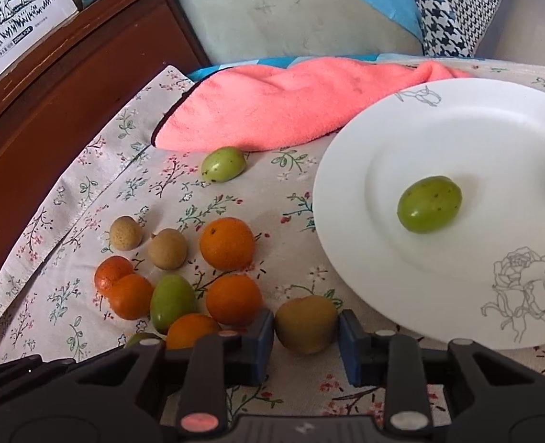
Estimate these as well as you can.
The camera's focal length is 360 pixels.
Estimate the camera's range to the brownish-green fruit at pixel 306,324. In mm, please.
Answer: 130 mm
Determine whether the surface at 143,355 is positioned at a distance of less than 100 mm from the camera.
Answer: yes
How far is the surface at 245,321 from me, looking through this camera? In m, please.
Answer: 0.179 m
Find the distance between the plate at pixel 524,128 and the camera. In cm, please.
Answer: 19.3 cm
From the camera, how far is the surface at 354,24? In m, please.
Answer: 0.336 m
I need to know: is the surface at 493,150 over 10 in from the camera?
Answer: no
